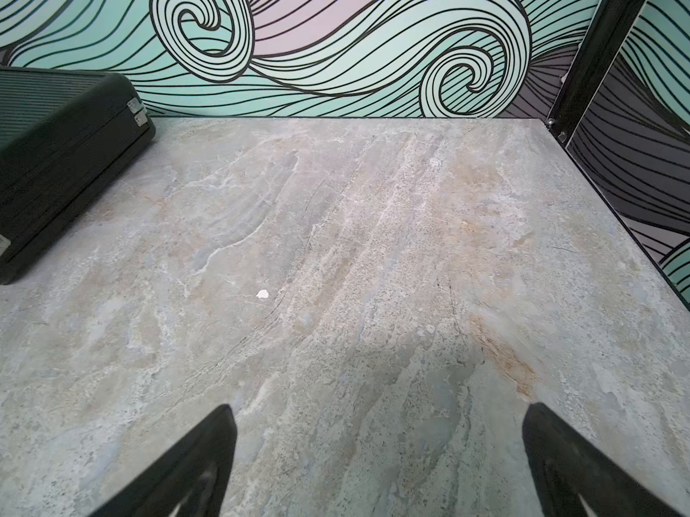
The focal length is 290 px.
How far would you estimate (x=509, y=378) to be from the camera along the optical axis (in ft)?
0.58

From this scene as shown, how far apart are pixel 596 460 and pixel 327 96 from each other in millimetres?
437

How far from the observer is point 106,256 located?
249 mm

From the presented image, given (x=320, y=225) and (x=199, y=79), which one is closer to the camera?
(x=320, y=225)

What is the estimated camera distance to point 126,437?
0.558 feet

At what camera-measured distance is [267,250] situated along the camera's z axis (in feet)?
0.82

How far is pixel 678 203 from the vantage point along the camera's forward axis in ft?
0.84

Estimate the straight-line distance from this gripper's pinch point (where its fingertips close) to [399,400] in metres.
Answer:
0.09

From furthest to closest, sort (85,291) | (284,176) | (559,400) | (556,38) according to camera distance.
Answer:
(556,38), (284,176), (85,291), (559,400)

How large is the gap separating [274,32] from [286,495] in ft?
1.40

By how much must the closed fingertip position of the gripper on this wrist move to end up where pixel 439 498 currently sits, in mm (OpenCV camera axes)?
(38, 64, 49)

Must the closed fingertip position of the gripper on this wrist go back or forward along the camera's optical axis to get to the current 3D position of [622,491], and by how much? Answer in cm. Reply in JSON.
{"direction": "back", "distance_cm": 3.9}

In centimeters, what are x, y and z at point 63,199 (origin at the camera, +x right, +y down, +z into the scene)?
(-23.0, -4.6, 26.3)

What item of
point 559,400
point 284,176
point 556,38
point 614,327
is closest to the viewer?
point 559,400

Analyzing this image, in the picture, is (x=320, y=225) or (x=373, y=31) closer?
(x=320, y=225)

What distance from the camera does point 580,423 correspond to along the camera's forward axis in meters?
0.16

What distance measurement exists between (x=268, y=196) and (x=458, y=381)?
0.738 feet

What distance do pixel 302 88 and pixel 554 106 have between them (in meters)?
0.36

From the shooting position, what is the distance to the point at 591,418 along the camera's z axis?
0.526ft

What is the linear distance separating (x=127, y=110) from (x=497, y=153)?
403 millimetres

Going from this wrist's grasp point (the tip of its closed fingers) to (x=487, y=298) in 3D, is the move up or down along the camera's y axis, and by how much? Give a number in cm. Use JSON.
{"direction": "up", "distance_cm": 2.1}

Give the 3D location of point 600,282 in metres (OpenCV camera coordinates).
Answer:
(0.209, 0.018, 0.218)

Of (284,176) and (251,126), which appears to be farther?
(251,126)

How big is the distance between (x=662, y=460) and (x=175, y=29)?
0.57 meters

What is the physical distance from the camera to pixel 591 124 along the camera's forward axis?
35.3cm

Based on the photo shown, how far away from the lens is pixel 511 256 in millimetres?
237

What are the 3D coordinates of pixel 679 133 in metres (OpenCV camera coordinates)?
(0.328, -0.115, 0.252)
